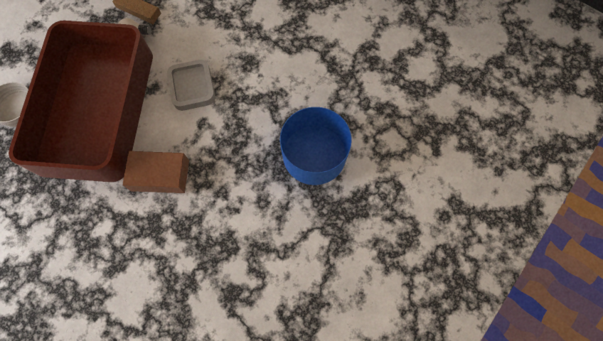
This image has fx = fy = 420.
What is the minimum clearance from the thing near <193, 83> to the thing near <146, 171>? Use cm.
8.8 centimetres.

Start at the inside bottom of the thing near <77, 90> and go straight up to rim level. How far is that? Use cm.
5.5 centimetres.

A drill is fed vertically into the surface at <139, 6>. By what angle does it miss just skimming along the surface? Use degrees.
90°.

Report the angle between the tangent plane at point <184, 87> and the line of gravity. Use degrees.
90°.

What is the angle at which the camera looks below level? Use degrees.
71°.

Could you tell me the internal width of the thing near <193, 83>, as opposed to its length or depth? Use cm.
5.5 centimetres.

